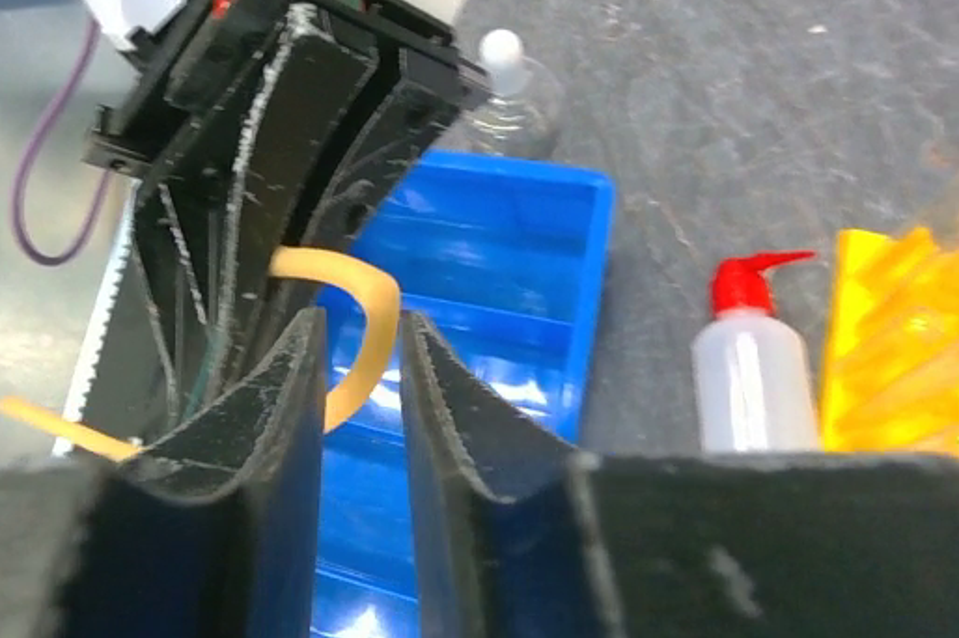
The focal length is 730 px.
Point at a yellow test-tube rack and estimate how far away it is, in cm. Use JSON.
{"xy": [896, 368], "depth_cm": 37.7}
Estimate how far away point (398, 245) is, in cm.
53.6
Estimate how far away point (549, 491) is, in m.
0.040
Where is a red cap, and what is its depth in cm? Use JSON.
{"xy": [739, 284], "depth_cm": 43.4}
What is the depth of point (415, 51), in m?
0.178
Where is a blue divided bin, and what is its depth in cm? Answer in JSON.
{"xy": [495, 245], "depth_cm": 52.0}
